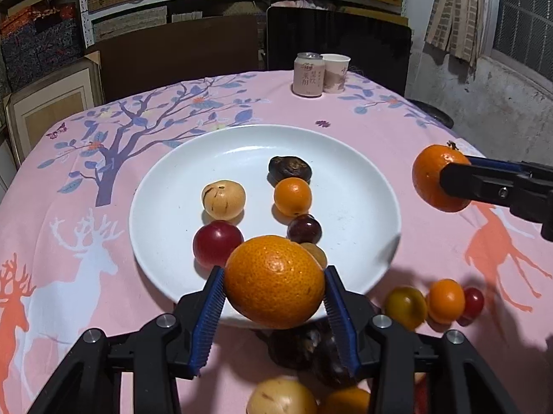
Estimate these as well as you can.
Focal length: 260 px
Operator: How broad is the large orange? Measure in m.
Robot: 0.044
Operator: Distance from camera: which is greater, the white plate or the red fruit at 218,245?
Robot: white plate
Operator: Estimate depth: the dark red grape. Measure in m.
Robot: 0.207
Operator: Out of the large orange and the dark fruit at 289,169, which is closer in?
Robot: large orange
Operator: Taking depth into account, what's the distance between the yellow fruit at 223,200 and the white plate at 360,193? Measure in m.
Robot: 0.147
